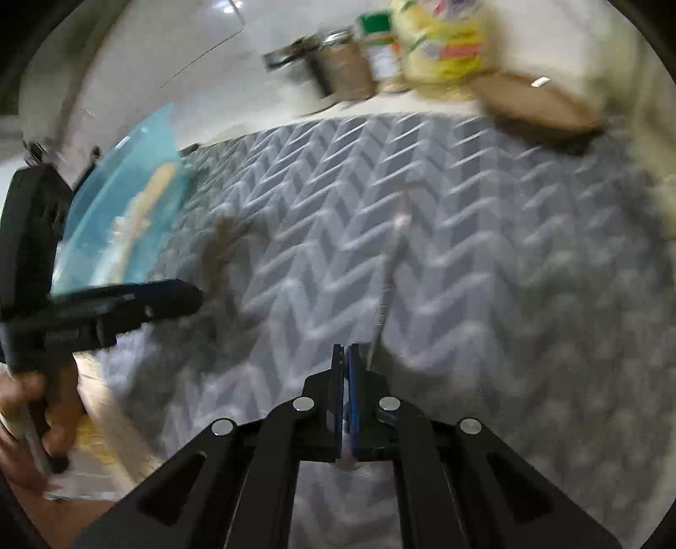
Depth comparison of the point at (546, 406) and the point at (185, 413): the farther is the point at (185, 413).
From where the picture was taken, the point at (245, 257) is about 19 cm away.
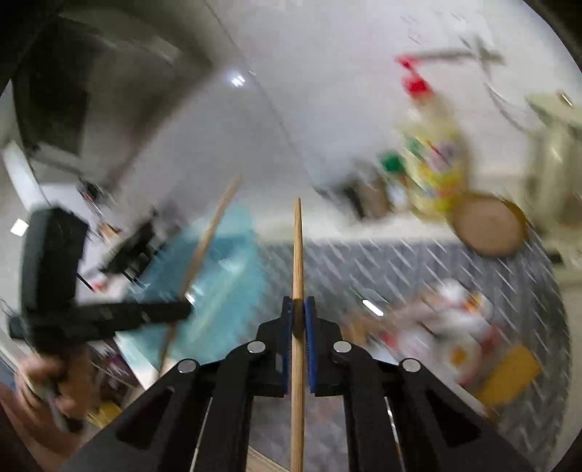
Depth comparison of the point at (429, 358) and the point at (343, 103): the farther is the point at (343, 103).
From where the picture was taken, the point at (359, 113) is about 33 cm away.
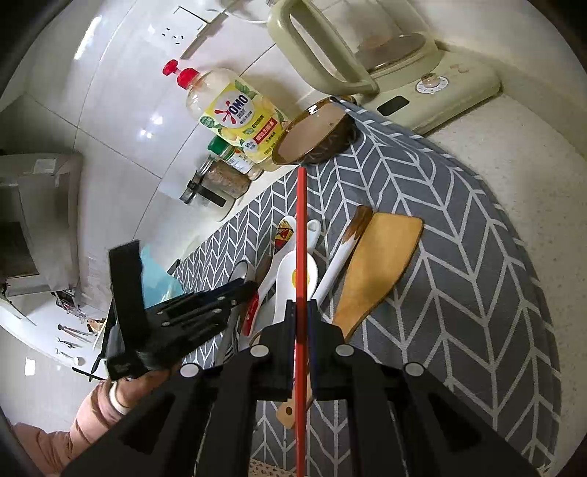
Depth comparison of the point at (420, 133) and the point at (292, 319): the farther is the point at (420, 133).
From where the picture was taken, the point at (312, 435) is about 13 cm away.
